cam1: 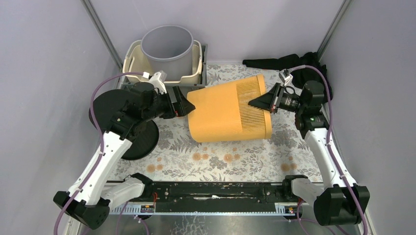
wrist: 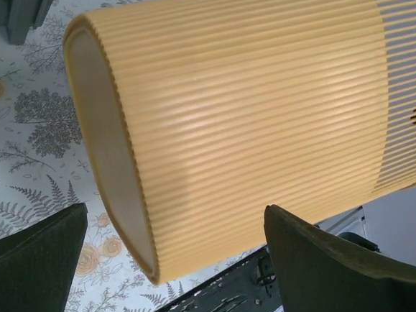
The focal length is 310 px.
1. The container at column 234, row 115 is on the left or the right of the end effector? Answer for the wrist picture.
right
